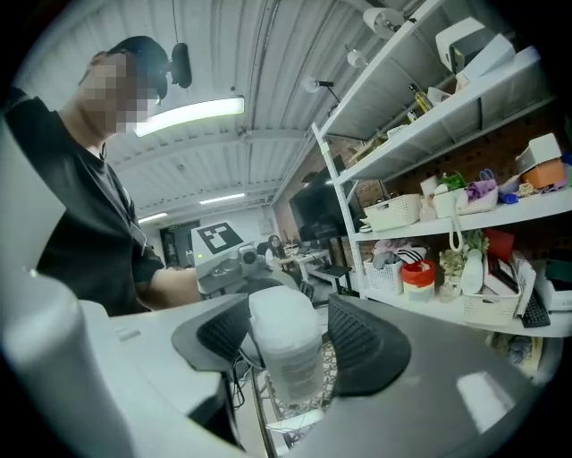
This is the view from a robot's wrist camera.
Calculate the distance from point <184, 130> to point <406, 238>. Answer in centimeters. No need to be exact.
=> Around 271 cm
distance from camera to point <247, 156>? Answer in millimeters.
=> Around 2393 mm
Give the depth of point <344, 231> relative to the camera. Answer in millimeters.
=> Around 1194 mm
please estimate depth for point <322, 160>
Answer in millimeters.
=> Around 1917 mm
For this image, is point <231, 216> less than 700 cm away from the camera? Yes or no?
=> Yes
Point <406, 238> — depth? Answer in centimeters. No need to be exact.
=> Around 78 cm
